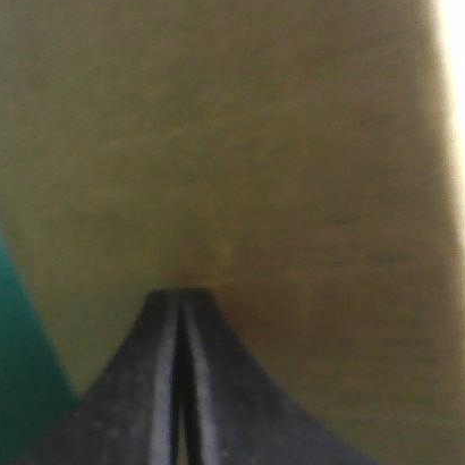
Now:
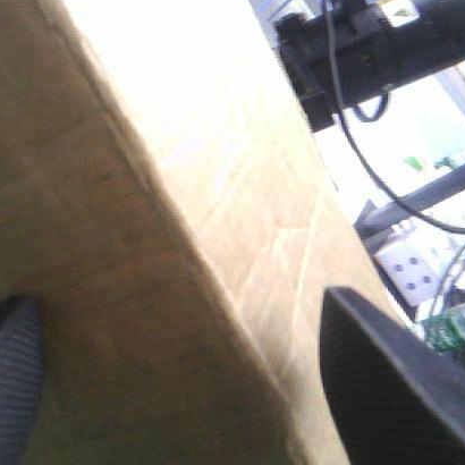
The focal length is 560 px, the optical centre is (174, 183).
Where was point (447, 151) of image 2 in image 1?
hidden
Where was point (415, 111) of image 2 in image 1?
hidden
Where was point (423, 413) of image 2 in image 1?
on the gripper
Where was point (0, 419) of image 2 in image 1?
on the gripper
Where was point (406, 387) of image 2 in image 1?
on the gripper
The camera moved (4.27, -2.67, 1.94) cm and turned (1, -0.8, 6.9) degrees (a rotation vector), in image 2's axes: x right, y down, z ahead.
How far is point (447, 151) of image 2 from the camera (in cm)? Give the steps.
Match in image 1: hidden, so can't triangulate
Estimated depth ~ 220.2 cm
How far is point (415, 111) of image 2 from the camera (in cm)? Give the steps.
Match in image 1: hidden, so can't triangulate
Estimated depth ~ 225.7 cm
